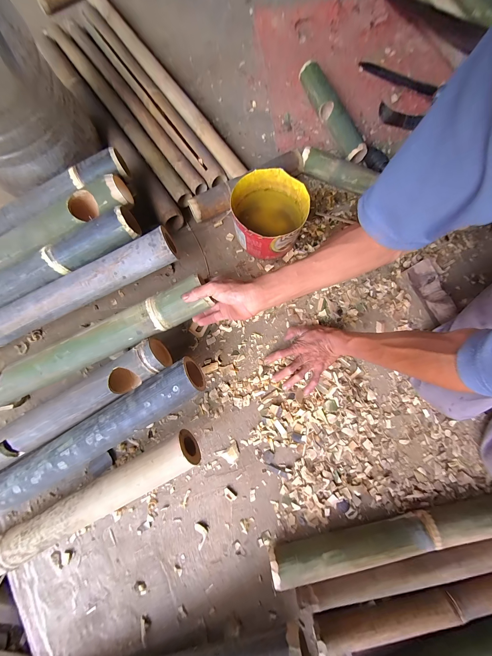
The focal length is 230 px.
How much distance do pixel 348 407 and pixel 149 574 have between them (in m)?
0.481

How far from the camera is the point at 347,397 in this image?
473 millimetres

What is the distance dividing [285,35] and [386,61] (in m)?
0.268

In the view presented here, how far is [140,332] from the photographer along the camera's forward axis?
404 mm

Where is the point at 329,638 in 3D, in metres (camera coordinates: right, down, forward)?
(0.133, 0.495, 0.371)

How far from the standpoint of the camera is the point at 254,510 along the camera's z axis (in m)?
0.443

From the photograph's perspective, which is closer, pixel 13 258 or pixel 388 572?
pixel 388 572

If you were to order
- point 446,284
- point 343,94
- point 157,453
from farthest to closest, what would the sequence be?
point 343,94 → point 446,284 → point 157,453

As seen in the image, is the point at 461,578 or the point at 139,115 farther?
the point at 139,115

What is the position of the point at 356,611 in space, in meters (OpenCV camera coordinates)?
(0.185, 0.477, 0.391)

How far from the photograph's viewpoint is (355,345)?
0.397 meters

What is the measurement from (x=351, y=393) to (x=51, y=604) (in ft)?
2.190

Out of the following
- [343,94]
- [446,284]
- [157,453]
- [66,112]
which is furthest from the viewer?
[343,94]

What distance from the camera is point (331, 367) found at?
0.481 metres

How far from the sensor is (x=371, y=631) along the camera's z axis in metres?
0.374

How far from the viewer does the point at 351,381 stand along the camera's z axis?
0.477 meters

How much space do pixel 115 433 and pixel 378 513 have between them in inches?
19.57

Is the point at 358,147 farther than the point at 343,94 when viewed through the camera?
No

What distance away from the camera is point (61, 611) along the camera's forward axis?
41.1 centimetres

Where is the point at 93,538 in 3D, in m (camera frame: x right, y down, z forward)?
(-0.284, 0.393, 0.434)

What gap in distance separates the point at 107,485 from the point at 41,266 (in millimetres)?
394

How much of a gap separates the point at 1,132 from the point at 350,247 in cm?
59.0

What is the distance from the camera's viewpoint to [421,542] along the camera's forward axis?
38.2 cm
